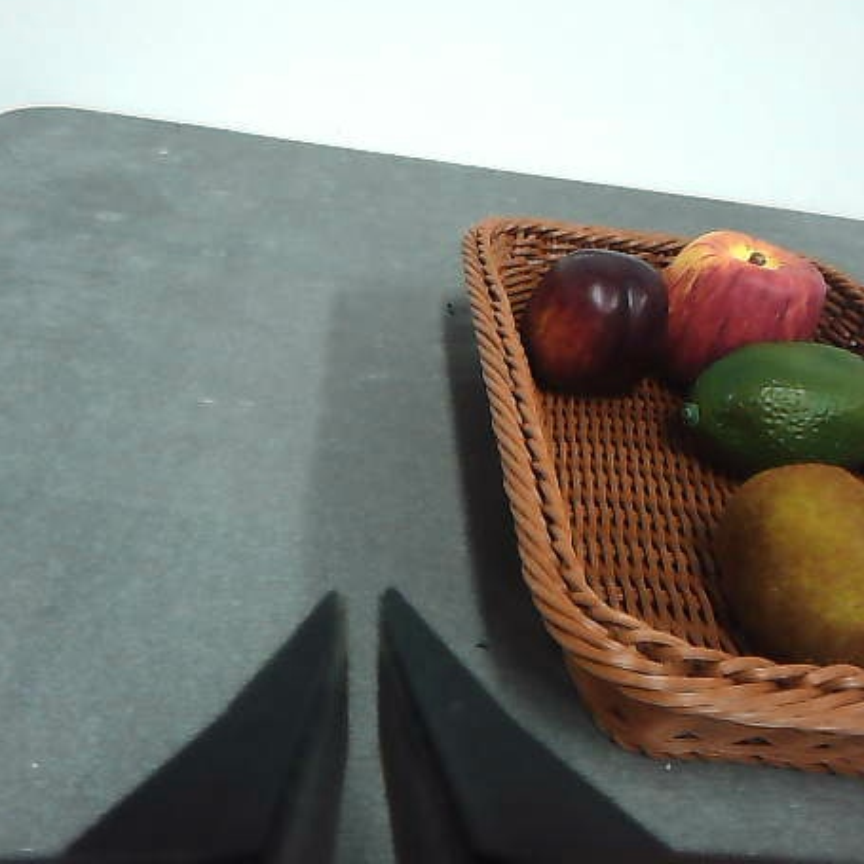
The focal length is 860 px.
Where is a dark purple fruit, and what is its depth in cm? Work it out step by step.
Pixel: (597, 319)
Edges: (595, 249), (595, 394)
Size in pixels = 394 - 249 = 145 px
True size ~ 6.4 cm
Depth = focal length * true size / size in pixels = 860 * 6.4 / 145 = 38.0 cm
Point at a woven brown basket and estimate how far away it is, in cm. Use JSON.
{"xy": [559, 582], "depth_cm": 21.3}
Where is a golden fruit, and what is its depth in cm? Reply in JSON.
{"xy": [828, 564], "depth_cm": 25.1}
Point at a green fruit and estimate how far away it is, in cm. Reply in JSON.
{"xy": [790, 403], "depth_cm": 32.8}
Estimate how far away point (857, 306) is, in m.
0.403
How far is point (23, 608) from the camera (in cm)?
25.9
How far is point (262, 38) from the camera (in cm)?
65.5
